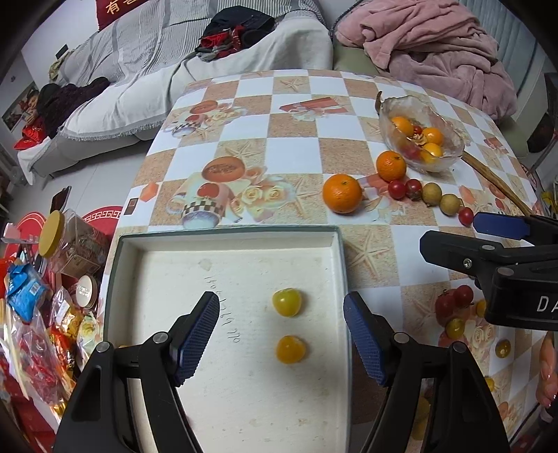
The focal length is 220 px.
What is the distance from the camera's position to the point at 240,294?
178mm

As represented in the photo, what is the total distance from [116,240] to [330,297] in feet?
0.845

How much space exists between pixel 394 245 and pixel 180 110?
15.99 inches

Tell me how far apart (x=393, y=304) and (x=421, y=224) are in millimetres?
97

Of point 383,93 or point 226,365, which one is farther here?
point 383,93

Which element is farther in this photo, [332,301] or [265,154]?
[265,154]

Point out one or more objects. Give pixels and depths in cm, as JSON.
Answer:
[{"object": "shallow white tray", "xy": [227, 240], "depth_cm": 18.4}]

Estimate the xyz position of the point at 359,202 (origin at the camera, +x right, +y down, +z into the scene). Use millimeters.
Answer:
(74, -33, 192)

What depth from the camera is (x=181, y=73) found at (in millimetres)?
616

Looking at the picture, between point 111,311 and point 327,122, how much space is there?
35.5cm

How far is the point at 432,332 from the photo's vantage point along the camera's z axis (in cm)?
15.3

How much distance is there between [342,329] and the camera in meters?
0.162

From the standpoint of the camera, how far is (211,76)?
0.612 metres

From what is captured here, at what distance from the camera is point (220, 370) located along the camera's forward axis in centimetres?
15.1

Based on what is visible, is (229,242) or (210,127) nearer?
(229,242)

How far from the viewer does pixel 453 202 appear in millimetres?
184

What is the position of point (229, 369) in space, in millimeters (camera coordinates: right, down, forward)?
(-43, 110, 151)

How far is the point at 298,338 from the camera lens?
16.2 centimetres
